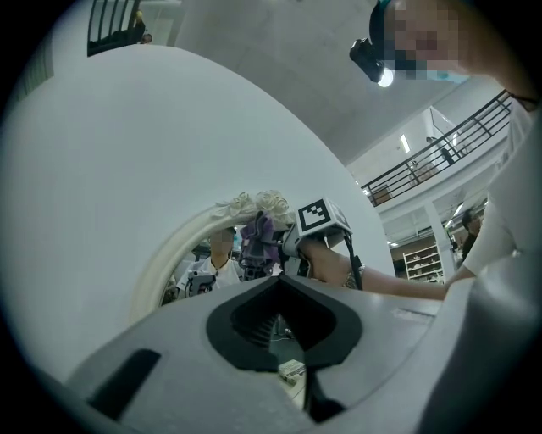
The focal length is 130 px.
1. So how far away from us is pixel (x=272, y=192) in this picture? In meters, please. Round it.
I'd say 0.37 m.
2. Estimate depth: pixel (x=215, y=234). In meters, please. Round it.
It's 0.28 m away.
3. What depth does the camera see pixel (x=301, y=282) at? In meters, please. Round it.
Pixel (x=301, y=282) sits about 0.09 m away.
